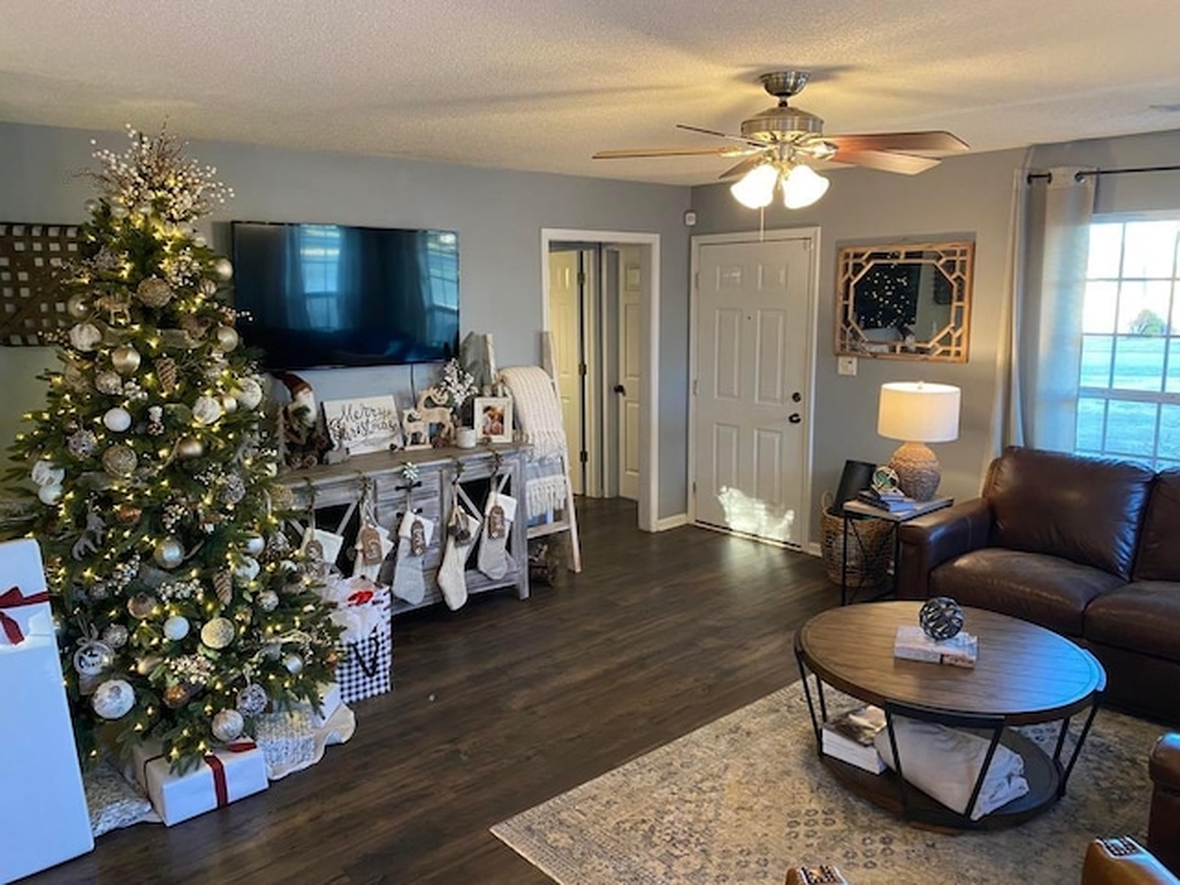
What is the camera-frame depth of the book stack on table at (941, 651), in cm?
287.3
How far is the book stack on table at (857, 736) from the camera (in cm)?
300.2
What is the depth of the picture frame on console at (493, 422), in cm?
484.4
